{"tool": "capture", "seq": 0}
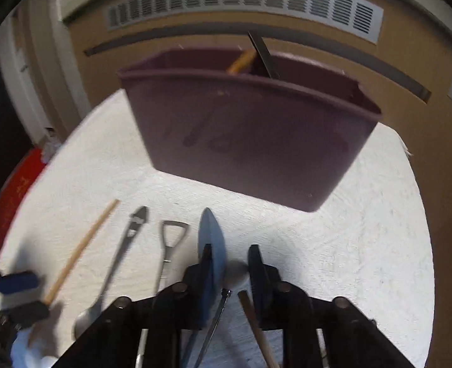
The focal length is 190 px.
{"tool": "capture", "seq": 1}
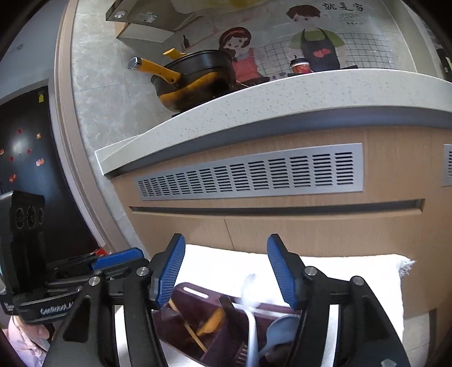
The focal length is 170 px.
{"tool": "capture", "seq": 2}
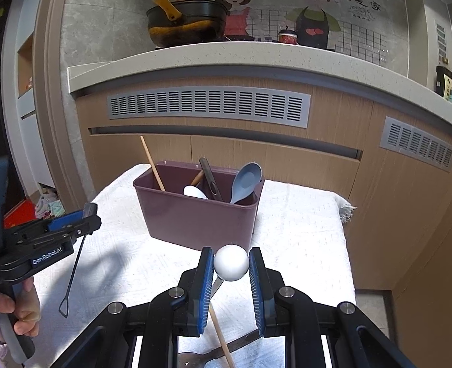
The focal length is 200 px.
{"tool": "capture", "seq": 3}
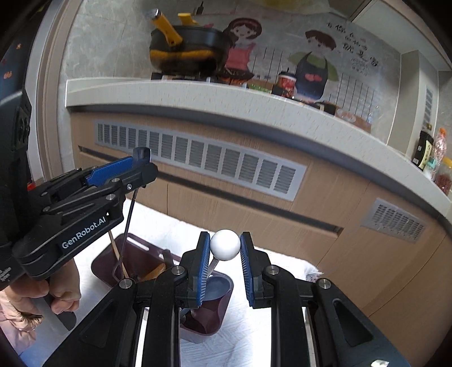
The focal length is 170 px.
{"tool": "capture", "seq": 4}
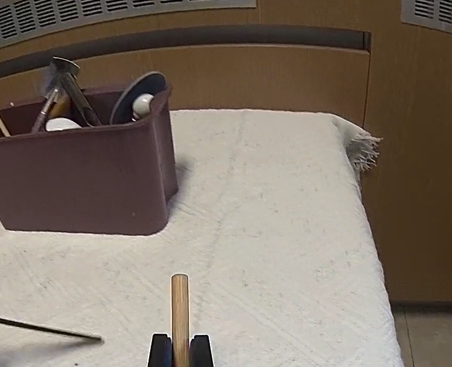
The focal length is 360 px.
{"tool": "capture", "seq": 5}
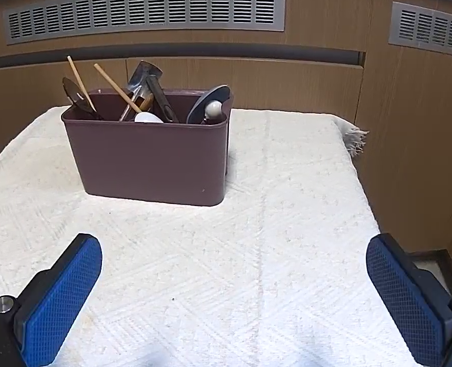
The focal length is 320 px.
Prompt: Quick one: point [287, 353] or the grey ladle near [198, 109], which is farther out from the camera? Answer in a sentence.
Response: I think the grey ladle near [198, 109].

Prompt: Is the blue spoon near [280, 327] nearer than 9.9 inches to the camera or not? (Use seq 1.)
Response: Yes.

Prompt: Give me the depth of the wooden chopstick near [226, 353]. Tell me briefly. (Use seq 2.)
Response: About 6.6 inches.

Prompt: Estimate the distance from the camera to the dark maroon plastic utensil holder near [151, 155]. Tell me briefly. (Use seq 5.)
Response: Estimated at 12.8 inches.

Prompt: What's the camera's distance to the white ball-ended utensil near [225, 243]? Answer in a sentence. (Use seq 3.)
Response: I'd say 4.1 inches.

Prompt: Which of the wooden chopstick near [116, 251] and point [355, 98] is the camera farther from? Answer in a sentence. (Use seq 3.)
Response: Point [355, 98] lies farther out.

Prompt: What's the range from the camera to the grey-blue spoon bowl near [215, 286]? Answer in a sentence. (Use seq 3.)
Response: It's 7.8 inches away.

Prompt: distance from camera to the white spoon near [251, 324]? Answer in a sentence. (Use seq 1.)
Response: That's 5.9 inches.

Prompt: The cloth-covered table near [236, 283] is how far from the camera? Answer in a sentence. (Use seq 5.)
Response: The depth is 10.9 inches.

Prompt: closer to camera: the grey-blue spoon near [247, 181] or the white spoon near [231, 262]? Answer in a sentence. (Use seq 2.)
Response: The white spoon is nearer.

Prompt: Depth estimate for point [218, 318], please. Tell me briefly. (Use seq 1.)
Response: 6.4 inches or so.

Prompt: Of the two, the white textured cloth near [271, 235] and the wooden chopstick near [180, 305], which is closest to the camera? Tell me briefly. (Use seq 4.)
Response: Looks like the wooden chopstick.

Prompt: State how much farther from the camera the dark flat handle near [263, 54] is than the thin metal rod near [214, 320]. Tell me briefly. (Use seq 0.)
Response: 0.9 inches behind.

